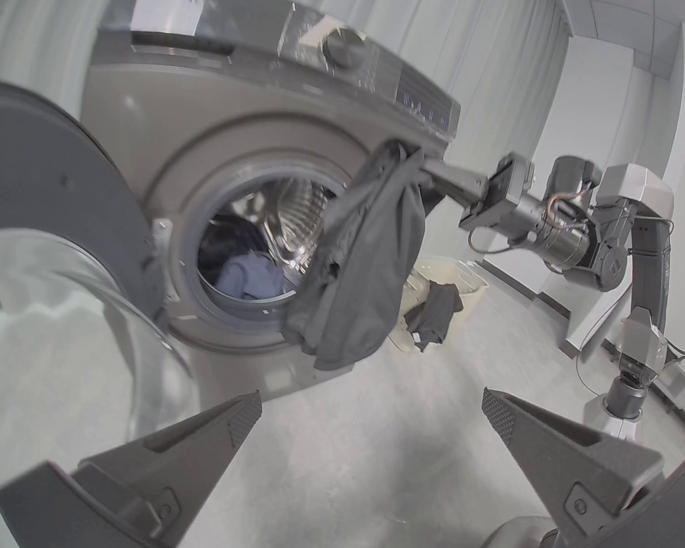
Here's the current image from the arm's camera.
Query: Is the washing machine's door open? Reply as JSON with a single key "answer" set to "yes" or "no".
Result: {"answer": "yes"}
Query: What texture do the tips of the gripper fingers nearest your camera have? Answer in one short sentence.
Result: The fingertips have a textured pad covered in small raised bumps.
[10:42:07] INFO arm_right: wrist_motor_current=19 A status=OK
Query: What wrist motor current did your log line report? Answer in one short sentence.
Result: The log reported a wrist motor current of 19 A.
Query: What's the z-distance of the point at x=249, y=275 from the camera in inches? Answer in JSON.
Result: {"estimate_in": 20.8}
Query: How far is the surface at x=417, y=425 from me, looking through this camera in inches? Answer in JSON.
Result: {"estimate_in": 26.0}
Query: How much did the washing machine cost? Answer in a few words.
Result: Can't tell from the photo.
